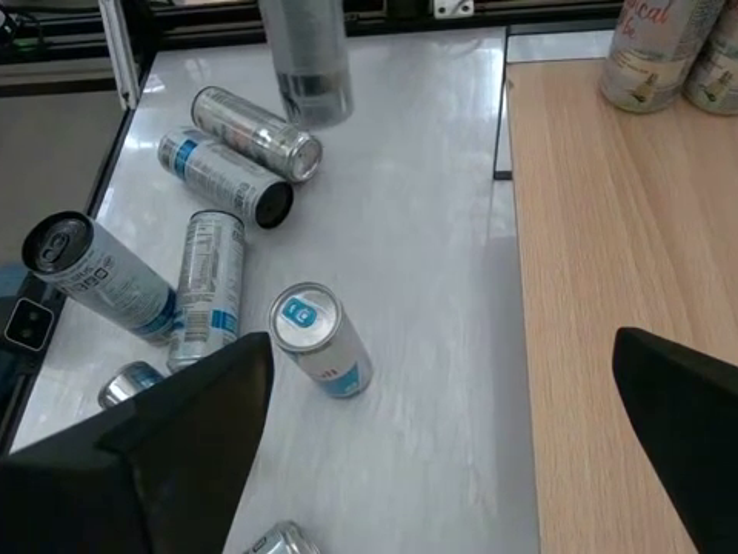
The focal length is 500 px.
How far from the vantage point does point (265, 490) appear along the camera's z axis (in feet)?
1.391

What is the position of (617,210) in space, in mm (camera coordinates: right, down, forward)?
(168, -45, 327)

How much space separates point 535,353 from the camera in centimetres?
29.4

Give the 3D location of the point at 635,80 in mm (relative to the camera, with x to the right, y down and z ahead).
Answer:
(185, -136, 333)

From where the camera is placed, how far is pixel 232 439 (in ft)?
0.287

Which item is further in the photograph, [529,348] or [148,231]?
[148,231]

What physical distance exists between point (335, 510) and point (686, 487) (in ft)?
1.215

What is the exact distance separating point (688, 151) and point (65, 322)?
1.940 feet

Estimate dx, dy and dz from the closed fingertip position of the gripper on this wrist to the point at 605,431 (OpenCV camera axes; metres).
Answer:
(0.114, 0.067, 0.159)

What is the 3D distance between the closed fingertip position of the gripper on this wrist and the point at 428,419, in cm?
34.0

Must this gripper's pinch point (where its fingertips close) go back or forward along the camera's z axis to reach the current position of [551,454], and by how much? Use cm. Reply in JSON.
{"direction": "forward", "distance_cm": 15.9}

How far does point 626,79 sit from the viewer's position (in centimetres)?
33.6

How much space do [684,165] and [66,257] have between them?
44.6 centimetres

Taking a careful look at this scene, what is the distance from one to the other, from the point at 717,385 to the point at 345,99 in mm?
350

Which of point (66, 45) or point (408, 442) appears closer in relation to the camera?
point (408, 442)

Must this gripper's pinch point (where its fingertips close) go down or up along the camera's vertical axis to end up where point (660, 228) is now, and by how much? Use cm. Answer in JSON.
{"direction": "up", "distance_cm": 5.0}

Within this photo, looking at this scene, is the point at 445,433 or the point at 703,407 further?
the point at 445,433

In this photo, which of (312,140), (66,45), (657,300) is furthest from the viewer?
(66,45)

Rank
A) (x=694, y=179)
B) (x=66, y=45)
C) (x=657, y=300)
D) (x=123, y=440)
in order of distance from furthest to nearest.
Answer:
(x=66, y=45) > (x=694, y=179) > (x=657, y=300) > (x=123, y=440)

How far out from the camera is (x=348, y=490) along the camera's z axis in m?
0.414

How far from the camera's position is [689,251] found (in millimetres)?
306

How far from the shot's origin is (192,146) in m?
0.544

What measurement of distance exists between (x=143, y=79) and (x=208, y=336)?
439mm

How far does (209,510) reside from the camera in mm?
80

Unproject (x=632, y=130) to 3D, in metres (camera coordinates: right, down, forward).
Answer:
(0.194, -0.108, 0.354)

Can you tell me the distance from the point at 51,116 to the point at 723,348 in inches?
88.67

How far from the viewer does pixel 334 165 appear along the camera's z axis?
22.60 inches
